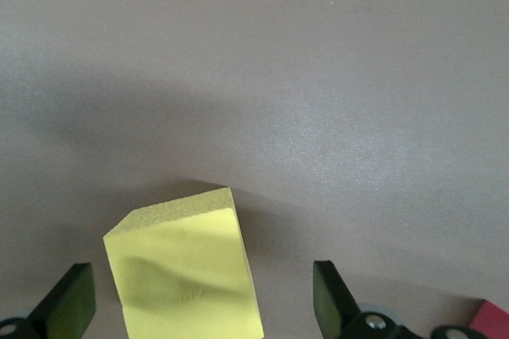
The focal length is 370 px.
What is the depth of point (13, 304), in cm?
22.0
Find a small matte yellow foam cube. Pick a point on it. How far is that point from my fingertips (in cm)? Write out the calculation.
Where the fingertips would meet: at (204, 266), depth ≈ 16.4 cm
Small matte yellow foam cube: at (178, 261), depth ≈ 16.4 cm
Ahead = object depth - fingertip depth = 16.4 - 16.4 = 0.0 cm
Right of the fingertips ≈ -1.1 cm
Down from the fingertips ≈ -0.2 cm
Straight-line distance = √(ahead² + right² + down²) = √(0.0² + (-1.1)² + (-0.2)²) = 1.1 cm
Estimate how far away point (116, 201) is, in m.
0.221
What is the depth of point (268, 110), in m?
0.223
